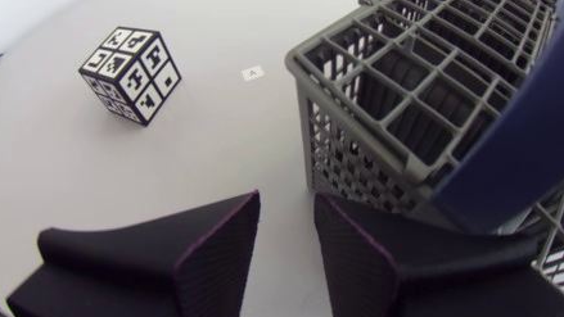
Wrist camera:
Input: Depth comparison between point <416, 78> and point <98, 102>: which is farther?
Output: point <98, 102>
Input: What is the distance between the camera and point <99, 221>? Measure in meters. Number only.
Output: 0.201
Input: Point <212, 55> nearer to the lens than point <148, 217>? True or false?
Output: false
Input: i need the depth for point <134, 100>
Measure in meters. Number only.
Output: 0.213
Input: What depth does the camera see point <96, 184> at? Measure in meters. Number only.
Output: 0.217
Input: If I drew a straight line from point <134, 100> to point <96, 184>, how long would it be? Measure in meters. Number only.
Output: 0.081
